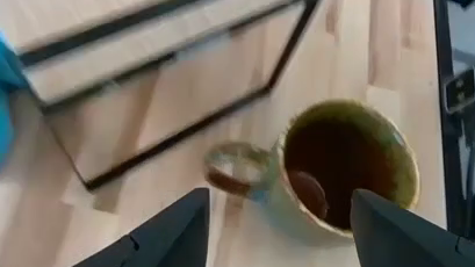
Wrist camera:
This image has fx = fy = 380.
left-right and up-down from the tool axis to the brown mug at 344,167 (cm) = right 6.7, down 7.6
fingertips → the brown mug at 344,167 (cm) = 22.5
